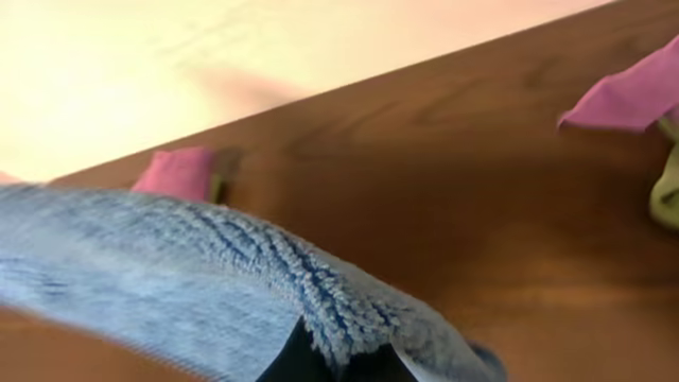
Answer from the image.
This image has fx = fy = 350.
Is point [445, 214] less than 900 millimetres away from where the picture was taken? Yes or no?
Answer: Yes
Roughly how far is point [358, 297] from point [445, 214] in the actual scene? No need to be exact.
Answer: 316 millimetres
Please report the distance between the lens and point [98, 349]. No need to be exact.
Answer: 498 millimetres
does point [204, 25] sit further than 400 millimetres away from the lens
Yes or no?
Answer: Yes
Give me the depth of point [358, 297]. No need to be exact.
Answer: 75 millimetres
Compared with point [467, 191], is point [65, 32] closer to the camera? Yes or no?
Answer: No
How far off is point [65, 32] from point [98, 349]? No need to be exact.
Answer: 493 millimetres
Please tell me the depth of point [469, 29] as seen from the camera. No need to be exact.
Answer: 463 millimetres
